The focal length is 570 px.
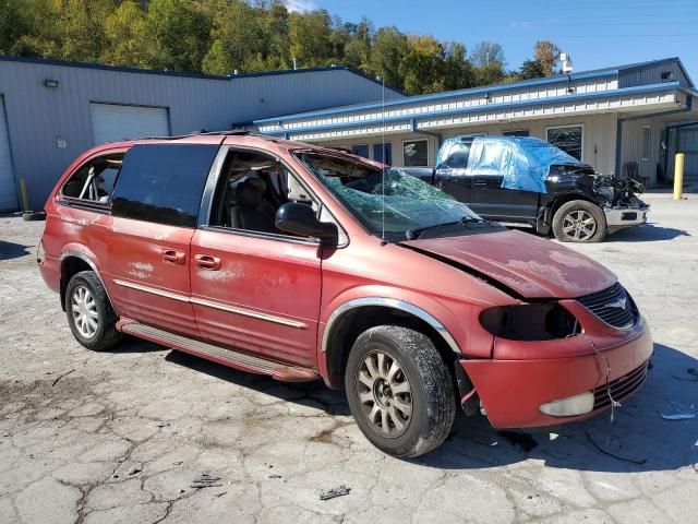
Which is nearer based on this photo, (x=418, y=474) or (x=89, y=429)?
(x=418, y=474)

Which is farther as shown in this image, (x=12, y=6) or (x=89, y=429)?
(x=12, y=6)

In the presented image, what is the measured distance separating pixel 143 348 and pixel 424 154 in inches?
733

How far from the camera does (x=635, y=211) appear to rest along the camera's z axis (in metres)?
10.0

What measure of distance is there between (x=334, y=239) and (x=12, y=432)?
7.91 ft

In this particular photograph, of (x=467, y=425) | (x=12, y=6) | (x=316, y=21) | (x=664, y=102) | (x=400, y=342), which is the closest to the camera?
(x=400, y=342)

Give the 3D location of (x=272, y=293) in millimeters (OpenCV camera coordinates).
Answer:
(-486, 196, 3605)

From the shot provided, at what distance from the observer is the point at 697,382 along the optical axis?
4145 mm

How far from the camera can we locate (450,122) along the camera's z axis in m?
19.4

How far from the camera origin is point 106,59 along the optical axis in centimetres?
6309

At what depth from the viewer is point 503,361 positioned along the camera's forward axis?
2.83m

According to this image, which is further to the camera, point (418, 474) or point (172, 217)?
point (172, 217)

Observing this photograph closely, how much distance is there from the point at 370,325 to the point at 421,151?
65.3ft

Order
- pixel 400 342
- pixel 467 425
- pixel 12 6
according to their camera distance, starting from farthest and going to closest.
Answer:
pixel 12 6, pixel 467 425, pixel 400 342

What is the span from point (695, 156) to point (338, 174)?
90.7 ft

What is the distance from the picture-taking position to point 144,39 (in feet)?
212

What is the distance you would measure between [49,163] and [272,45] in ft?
205

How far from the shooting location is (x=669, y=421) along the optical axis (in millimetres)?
3570

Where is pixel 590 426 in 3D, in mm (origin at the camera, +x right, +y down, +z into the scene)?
(1500, 1019, 3543)

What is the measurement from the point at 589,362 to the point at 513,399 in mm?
433

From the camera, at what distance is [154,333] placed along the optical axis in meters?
4.45

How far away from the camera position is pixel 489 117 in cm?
1825

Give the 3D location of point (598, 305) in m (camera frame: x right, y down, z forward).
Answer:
(1.38, 0.24, 3.15)
